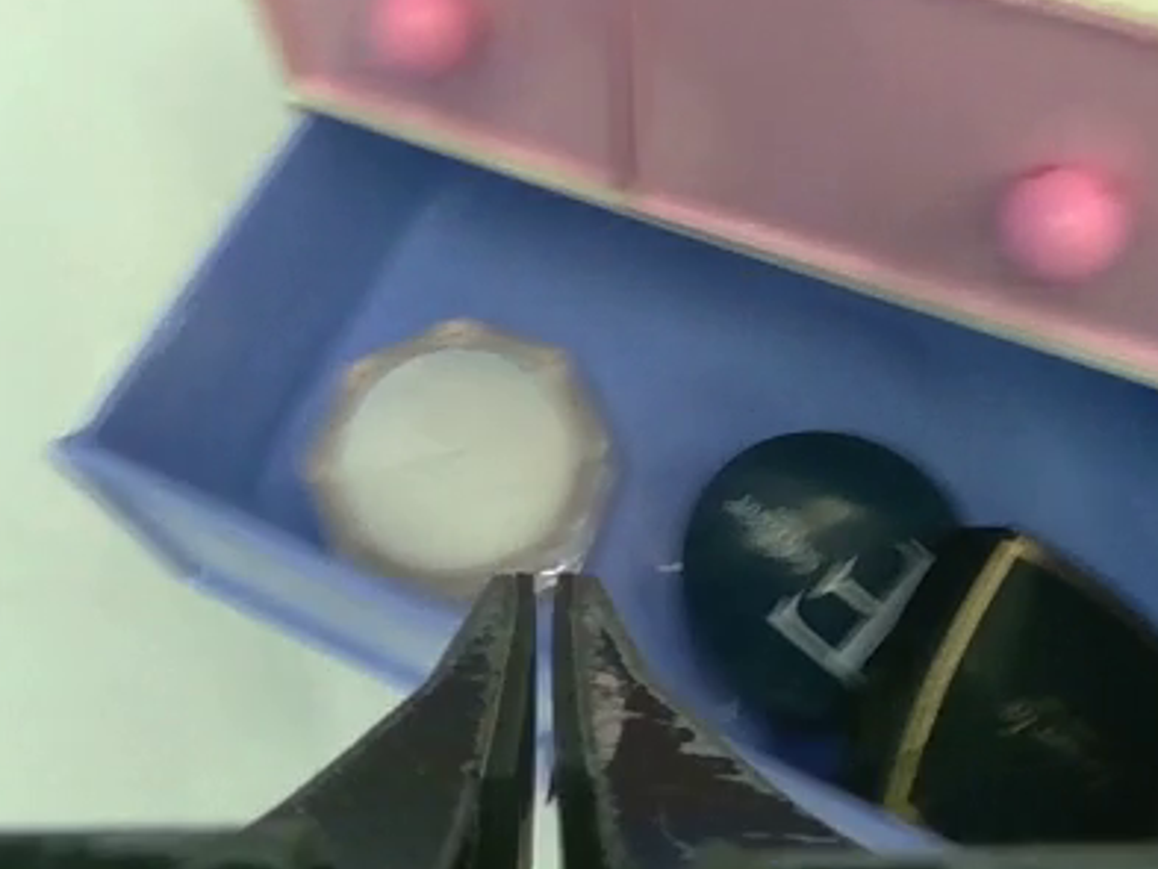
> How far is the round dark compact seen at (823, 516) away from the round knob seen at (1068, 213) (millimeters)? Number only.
95
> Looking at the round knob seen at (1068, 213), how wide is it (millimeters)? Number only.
19
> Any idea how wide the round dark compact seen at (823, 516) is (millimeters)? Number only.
47
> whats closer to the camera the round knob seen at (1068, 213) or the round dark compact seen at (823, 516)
round knob
